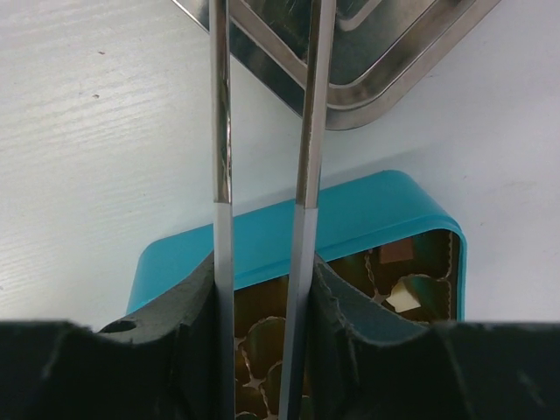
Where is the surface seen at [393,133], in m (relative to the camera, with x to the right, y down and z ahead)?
(0.065, -0.044, 0.219)

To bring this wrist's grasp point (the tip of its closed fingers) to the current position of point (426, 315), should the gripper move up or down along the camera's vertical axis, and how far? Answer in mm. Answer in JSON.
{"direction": "down", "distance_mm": 50}

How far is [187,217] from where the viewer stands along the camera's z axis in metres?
0.225

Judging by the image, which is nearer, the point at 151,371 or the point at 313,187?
the point at 151,371

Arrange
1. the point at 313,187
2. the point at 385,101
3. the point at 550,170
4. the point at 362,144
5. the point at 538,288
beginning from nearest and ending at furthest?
1. the point at 313,187
2. the point at 385,101
3. the point at 362,144
4. the point at 550,170
5. the point at 538,288

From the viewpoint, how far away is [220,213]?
0.100 metres

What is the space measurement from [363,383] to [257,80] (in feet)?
0.544

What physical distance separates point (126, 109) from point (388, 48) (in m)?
0.136

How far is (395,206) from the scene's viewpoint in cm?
19.9

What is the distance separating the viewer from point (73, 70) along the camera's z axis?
174 millimetres

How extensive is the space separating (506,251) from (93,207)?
0.286 meters

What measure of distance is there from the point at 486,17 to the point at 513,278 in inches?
7.95

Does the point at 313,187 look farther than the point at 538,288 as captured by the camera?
No

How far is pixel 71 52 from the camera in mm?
170

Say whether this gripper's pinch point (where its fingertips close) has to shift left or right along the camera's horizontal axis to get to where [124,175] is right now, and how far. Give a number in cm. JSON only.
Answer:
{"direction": "left", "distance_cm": 7.9}

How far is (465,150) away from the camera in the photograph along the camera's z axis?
0.233 m

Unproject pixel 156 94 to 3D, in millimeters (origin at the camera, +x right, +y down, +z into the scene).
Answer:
(-62, -57, 186)

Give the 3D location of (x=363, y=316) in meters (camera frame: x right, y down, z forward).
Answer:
(0.018, 0.023, 0.080)

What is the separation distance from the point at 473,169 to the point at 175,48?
0.190 m

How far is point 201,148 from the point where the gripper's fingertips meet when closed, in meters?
0.083

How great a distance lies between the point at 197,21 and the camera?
164 millimetres

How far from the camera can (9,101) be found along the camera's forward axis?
0.576 ft

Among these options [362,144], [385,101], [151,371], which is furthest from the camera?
[362,144]

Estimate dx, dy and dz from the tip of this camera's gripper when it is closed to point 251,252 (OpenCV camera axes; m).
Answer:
(-0.008, 0.005, 0.048)

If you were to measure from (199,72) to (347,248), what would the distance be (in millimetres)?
112

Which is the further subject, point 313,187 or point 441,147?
point 441,147

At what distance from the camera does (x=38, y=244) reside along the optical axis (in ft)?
0.714
